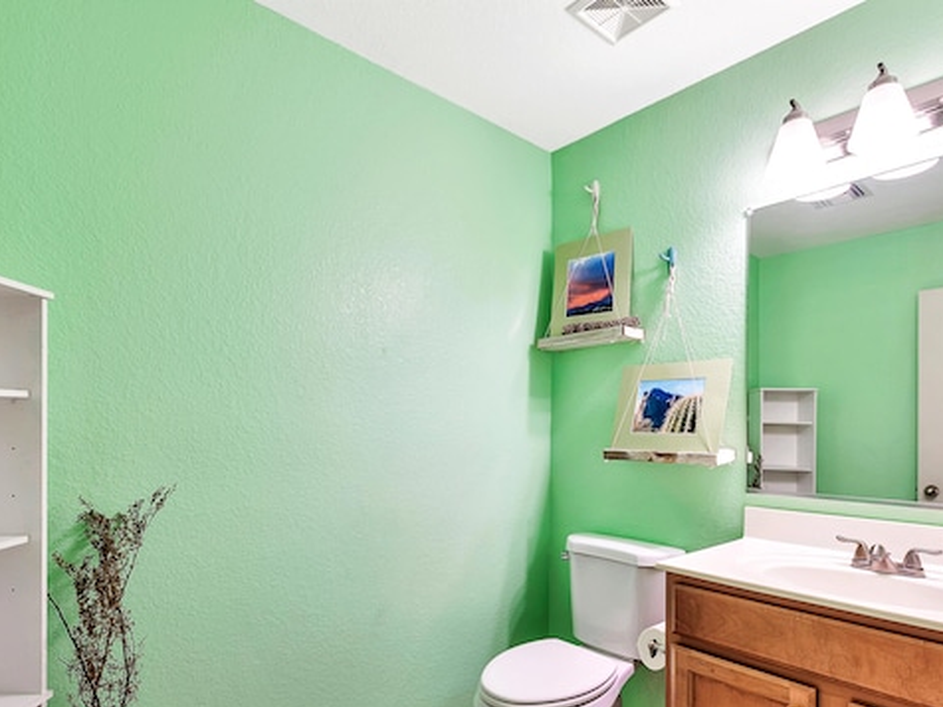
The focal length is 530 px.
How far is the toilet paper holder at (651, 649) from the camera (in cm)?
166.0
